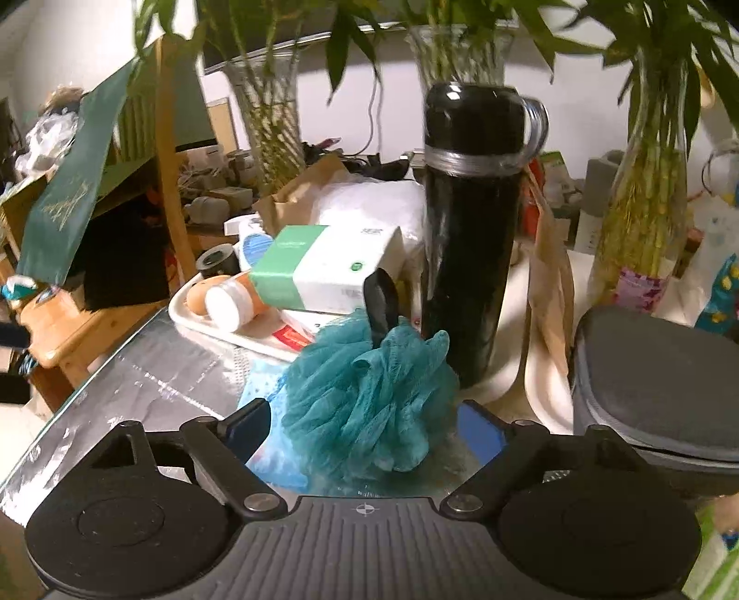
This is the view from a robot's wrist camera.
Would turning the camera left swing it away from or toward the white tray at [548, 390]?
A. toward
B. away from
Answer:
B
With 12 o'clock as straight ahead, which is closer to the direction of the white tray at [548, 390] for a viewer at the camera looking where it looks: 3 o'clock or 9 o'clock?
A. 9 o'clock
B. 3 o'clock
Answer:
B
